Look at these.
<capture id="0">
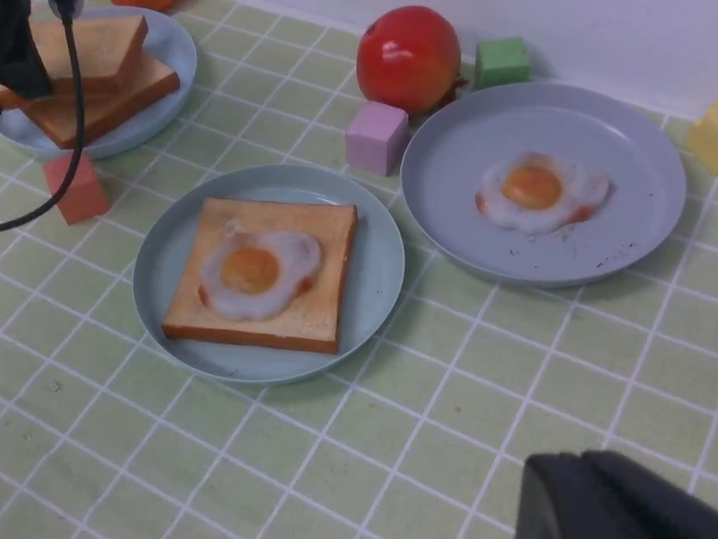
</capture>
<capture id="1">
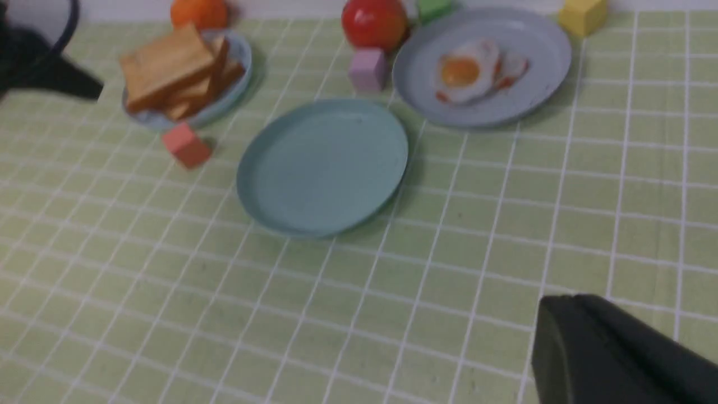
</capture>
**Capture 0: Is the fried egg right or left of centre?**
Right.

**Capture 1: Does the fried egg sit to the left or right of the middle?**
Right.

